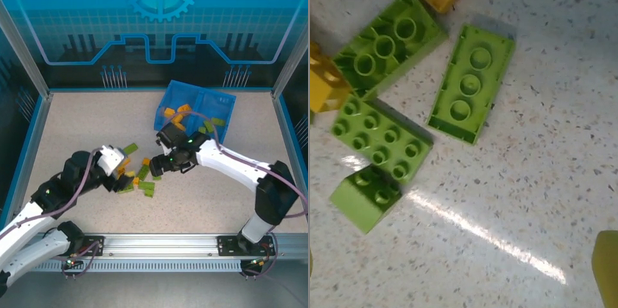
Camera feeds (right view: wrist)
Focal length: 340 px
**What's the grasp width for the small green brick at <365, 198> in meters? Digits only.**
0.038

